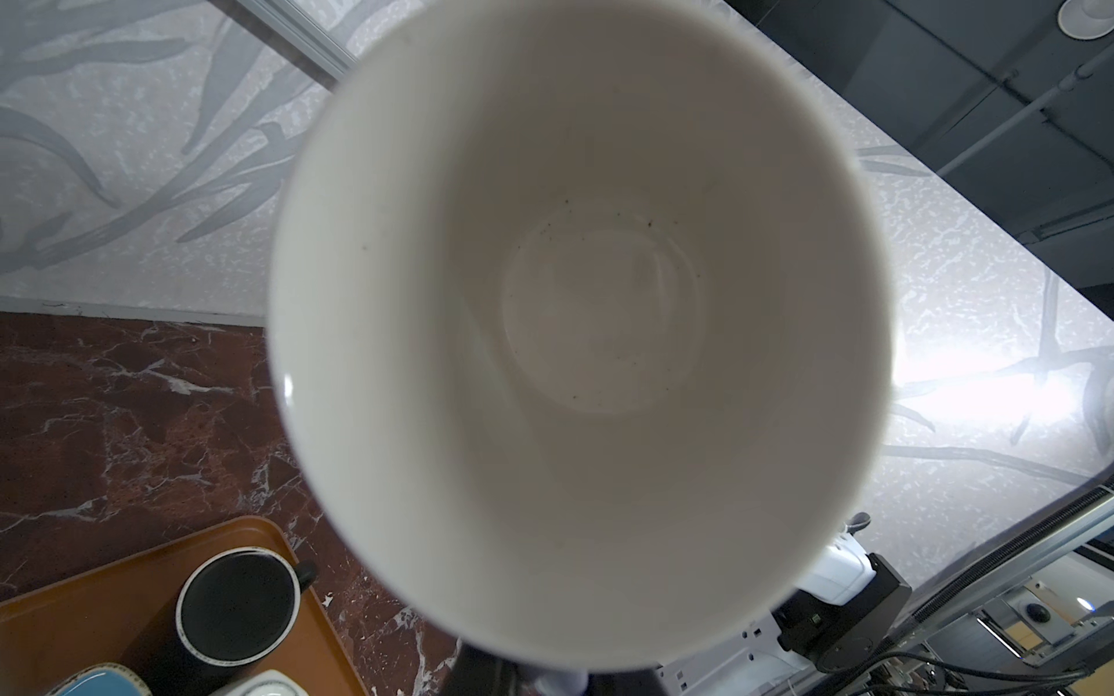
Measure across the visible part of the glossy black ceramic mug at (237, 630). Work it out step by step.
Real size ≈ 7.3 cm
Opposite edges: (177, 598), (273, 650)
Size in the image = √((273 - 177)² + (650 - 598)²) = 109 px
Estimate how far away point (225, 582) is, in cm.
29.5
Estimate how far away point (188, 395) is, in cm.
46.6
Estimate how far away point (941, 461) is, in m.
0.65
